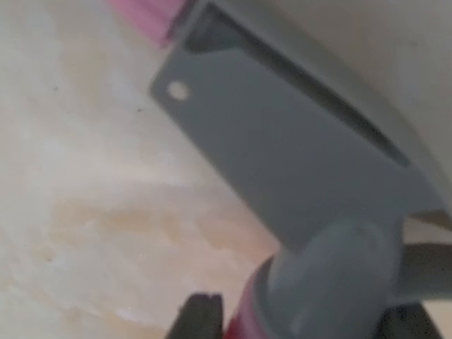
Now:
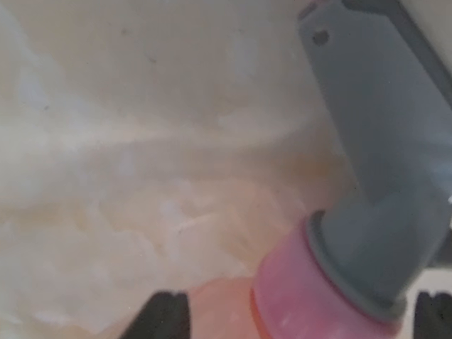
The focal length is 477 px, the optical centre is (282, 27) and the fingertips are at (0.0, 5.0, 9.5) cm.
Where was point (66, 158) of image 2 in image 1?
[160, 165]
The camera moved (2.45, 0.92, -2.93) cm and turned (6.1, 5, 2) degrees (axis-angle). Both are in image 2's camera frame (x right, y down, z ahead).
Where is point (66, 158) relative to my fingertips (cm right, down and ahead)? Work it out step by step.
Same point in image 1: (160, 165)
Lens distortion: small
Without the rotation = (160, 165) rotated by (-6.1, -5, -2) degrees = (115, 232)
Disparity in y = 232 − 158 = 74 px
Pixels from centre = 232 − 27 = 205 px
Depth = (focal length × move down − pixels from centre × move ahead) / disparity = (477 × 0.92 − 205 × (-2.93)) / 74 = (438.84 − (-600.65)) / 74 = 1039.49 / 74 = 14.0 cm
Right of the camera ≈ -6.4 cm
Down from the camera ≈ 3.6 cm
Offset = (right, down, depth) − fingertips = (-6.4, 3.6, 14.0) − (0.0, 5.0, 9.5) = (-6.4, -1.4, 4.5) cm
Between the fingers? no
